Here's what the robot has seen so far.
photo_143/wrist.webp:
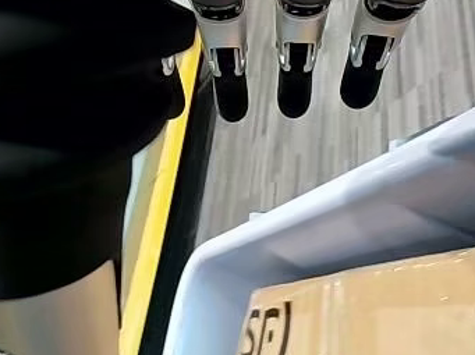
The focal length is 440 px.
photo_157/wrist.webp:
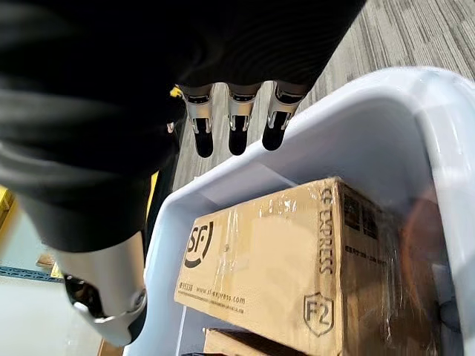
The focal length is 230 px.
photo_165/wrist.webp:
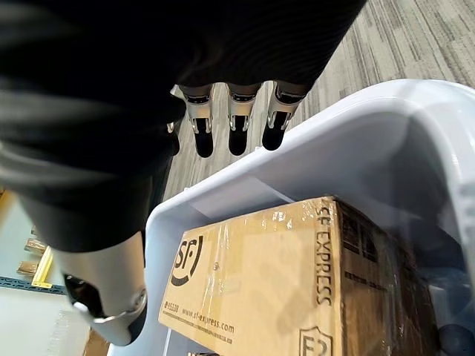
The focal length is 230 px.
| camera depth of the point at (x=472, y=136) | 69 millimetres |
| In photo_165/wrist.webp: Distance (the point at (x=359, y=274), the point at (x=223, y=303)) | 98 millimetres |
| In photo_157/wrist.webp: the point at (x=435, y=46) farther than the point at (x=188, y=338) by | 191 millimetres |
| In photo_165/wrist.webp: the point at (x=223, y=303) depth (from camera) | 179 millimetres |
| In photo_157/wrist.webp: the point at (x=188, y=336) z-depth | 320 millimetres |
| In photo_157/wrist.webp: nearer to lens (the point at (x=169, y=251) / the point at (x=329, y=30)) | the point at (x=329, y=30) |
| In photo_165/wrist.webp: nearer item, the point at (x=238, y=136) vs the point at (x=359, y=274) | the point at (x=359, y=274) |
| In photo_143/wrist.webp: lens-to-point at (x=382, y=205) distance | 161 millimetres |
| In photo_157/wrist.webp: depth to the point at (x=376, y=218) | 166 millimetres |
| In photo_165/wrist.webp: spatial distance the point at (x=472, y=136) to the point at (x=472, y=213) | 24 millimetres |
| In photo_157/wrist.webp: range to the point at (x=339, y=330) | 115 millimetres |
